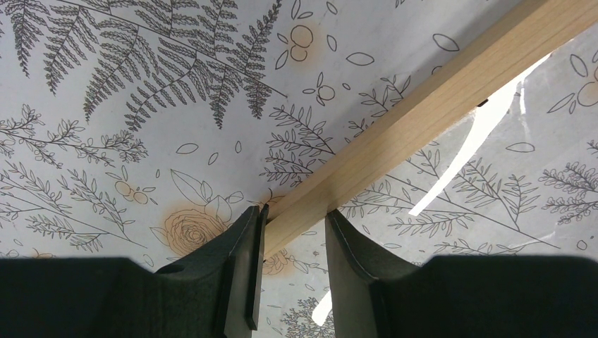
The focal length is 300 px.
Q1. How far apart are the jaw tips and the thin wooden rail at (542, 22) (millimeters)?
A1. ~117 mm

